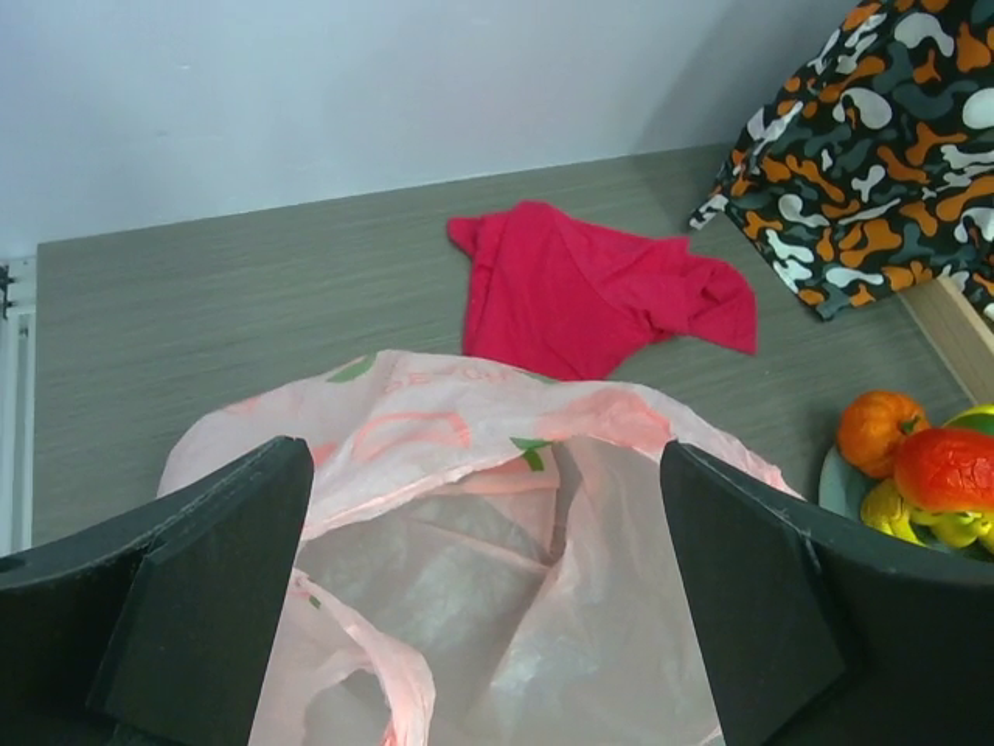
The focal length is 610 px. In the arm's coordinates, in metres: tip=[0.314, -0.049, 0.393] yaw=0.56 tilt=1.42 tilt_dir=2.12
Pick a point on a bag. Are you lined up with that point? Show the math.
Bag: at (485, 594)
Spot straight below the gripper: (442, 647)
Error right in the image ≈ 0.034 m
Error up in the image ≈ 0.040 m
Image right, in the arm's axes = (cos(yaw), sin(yaw)) = (cos(0.56), sin(0.56)) = (0.847, 0.531)
Image up, in the arm's axes = (-sin(yaw), cos(yaw)) = (-0.531, 0.847)
Move = error right * image right + error up * image up = 0.034 * (0.847, 0.531) + 0.040 * (-0.531, 0.847) = (0.008, 0.052) m
New position = tip + move = (0.314, -0.049) + (0.008, 0.052) = (0.322, 0.003) m
Length of the move = sqrt(0.008^2 + 0.052^2) = 0.053 m
Lined up (within 0.02 m)? 0.053 >= 0.02, so no
